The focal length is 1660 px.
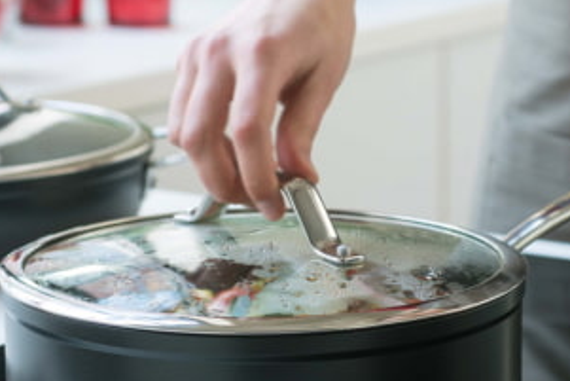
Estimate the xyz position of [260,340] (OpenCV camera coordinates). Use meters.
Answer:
(-0.01, 0.06, 0.69)

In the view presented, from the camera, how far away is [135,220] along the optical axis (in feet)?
2.89

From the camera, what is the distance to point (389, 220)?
869 mm

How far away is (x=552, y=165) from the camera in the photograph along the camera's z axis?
59.8 inches

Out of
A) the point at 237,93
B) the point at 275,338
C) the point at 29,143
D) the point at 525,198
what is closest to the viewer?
the point at 275,338

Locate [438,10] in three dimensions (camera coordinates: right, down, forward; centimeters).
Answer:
(24, -28, 254)

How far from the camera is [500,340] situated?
0.75 m

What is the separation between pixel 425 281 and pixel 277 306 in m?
0.08

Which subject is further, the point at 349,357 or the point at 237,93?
the point at 237,93

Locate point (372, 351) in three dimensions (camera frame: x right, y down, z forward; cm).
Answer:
(4, 7, 70)

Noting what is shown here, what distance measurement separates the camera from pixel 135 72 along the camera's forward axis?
202 centimetres

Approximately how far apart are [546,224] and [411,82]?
168 centimetres

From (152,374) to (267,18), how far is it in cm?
30

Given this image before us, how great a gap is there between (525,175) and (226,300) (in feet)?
2.79

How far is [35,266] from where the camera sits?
0.80 m

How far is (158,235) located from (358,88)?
1.57 metres

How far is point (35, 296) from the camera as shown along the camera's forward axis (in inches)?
29.7

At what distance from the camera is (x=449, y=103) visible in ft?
8.61

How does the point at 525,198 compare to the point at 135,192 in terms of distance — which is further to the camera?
the point at 525,198

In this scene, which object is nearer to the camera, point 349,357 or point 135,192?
point 349,357

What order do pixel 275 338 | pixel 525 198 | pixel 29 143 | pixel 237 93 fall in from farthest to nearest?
1. pixel 525 198
2. pixel 29 143
3. pixel 237 93
4. pixel 275 338

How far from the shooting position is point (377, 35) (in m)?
2.38

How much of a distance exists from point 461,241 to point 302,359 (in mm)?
164
